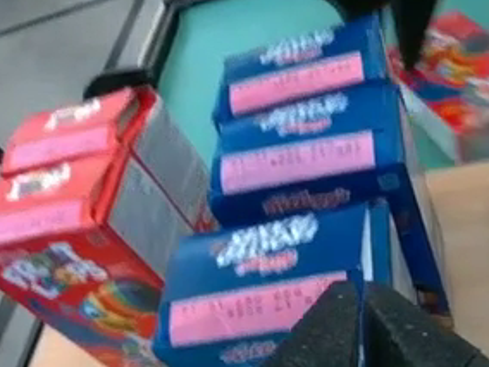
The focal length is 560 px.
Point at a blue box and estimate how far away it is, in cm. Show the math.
Location: (331, 57)
Opposite edges: (221, 91), (382, 46)
Size in pixels = sqrt((382 - 221)**2 + (91 - 46)**2) = 167 px
Actual size ~ 6.6 cm
Depth = focal length * actual size / size in pixels = 560 * 6.6 / 167 = 22.1 cm
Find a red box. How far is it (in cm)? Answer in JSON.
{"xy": [74, 226], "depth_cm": 20.9}
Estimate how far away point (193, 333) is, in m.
0.16
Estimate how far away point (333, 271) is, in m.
0.15
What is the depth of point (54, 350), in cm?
33.7
